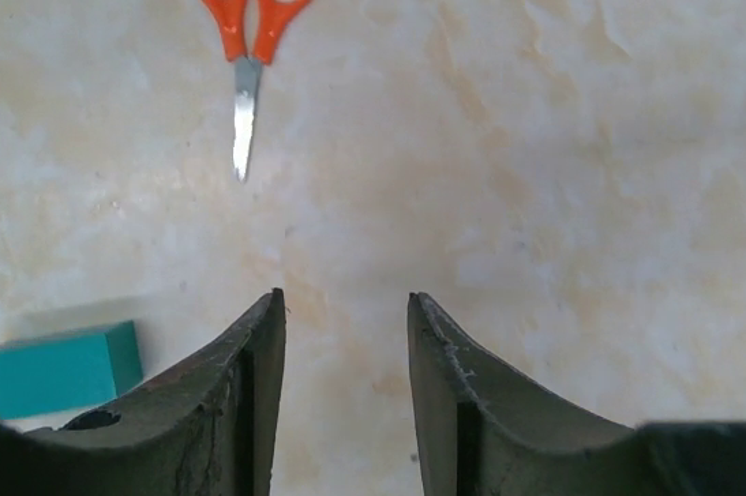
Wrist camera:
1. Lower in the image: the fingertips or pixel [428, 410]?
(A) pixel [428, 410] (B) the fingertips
A
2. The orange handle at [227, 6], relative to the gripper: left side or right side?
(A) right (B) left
B
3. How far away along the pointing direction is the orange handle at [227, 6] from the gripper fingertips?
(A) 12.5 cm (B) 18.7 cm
A
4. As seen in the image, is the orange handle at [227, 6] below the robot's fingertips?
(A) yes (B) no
B
